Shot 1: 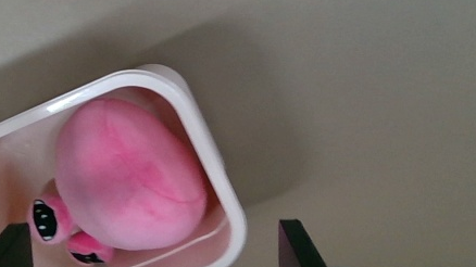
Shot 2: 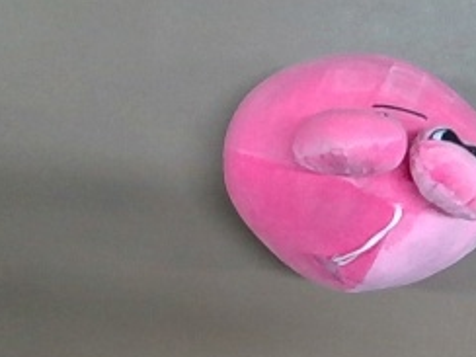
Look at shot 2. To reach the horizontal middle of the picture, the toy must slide left.
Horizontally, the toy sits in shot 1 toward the left.
